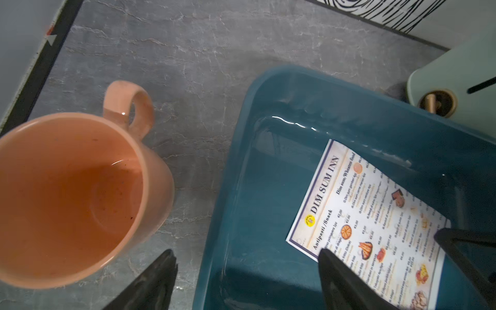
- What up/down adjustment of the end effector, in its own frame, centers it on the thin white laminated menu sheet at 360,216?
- down 2.9 inches
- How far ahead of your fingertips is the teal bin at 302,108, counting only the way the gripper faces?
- 5.7 inches
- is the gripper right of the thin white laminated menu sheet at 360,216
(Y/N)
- N
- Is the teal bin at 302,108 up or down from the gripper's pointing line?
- up
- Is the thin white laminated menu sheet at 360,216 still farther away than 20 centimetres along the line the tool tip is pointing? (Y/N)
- N
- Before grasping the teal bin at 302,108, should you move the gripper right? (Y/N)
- Y
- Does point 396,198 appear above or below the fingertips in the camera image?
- above
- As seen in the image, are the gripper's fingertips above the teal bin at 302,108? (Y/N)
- N
